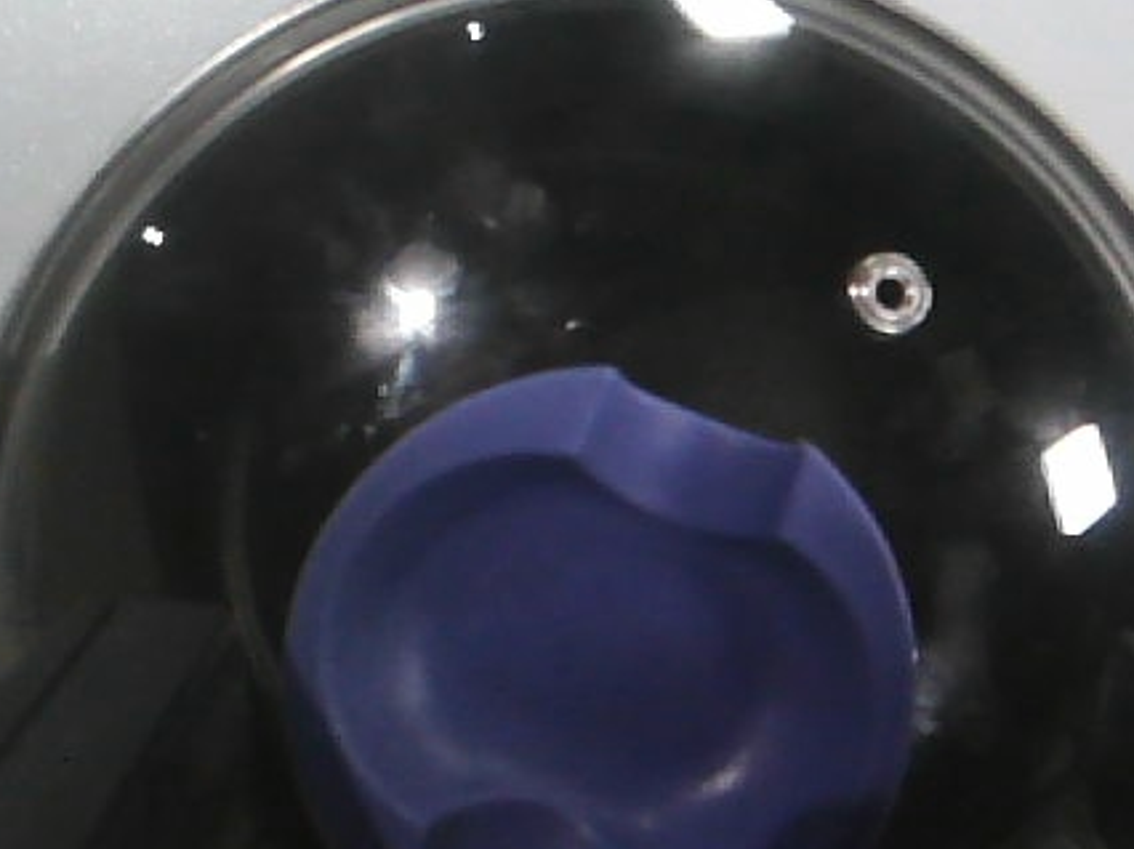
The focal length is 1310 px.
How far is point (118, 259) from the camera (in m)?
0.161
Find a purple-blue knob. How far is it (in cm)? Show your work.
Position in the image: (602, 637)
Edge pixels: (307, 566), (893, 793)
Apparent size = sqrt((893 - 307)^2 + (793 - 566)^2) = 628 px
Actual size ≈ 5.8 cm
Distance from the camera = focal length * actual size / apparent size = 1310 * 5.8 / 628 = 12.1 cm
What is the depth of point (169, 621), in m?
0.106
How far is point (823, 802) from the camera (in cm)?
12.1
